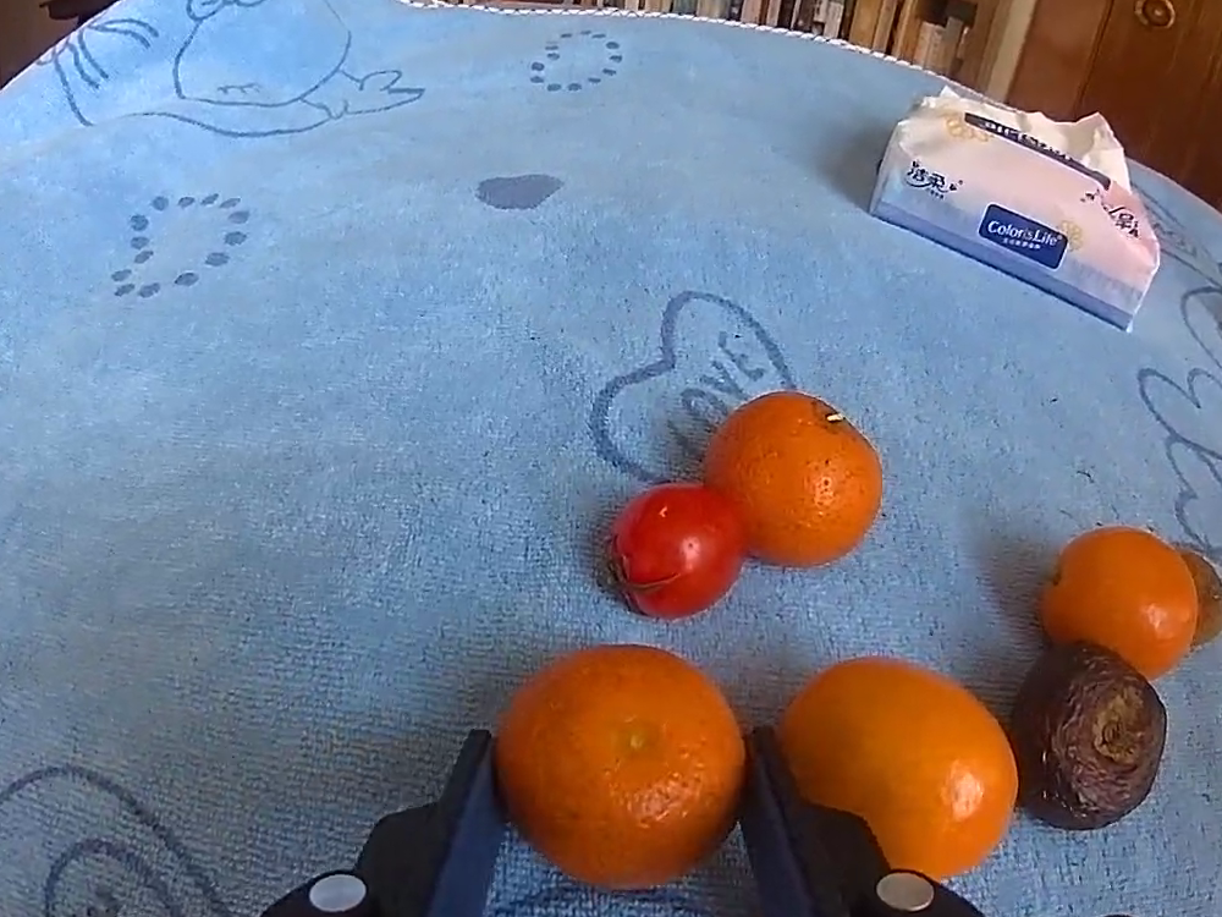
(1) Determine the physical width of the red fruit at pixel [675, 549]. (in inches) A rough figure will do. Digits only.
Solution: 1
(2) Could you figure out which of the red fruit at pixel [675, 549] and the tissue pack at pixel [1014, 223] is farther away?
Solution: tissue pack
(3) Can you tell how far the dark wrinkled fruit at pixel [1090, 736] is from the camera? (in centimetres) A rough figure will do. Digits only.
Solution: 12
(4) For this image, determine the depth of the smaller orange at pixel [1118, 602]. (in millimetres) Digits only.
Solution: 140
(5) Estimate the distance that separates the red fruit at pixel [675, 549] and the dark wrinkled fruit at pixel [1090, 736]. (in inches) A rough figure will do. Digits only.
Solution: 4
